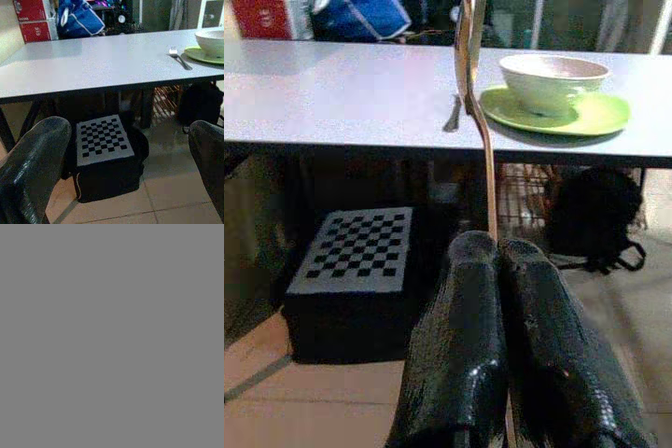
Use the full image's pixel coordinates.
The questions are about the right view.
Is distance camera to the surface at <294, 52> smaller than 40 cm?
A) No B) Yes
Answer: A)
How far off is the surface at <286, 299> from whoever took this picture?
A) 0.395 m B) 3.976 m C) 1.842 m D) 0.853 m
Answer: D)
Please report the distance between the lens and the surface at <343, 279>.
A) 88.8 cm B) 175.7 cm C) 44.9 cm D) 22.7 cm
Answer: A)
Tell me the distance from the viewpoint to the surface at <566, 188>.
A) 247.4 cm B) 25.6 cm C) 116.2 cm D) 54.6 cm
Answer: C)
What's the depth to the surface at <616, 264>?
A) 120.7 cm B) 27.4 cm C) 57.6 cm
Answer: A)
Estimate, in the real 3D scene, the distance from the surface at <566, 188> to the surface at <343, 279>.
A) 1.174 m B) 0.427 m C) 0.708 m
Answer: C)
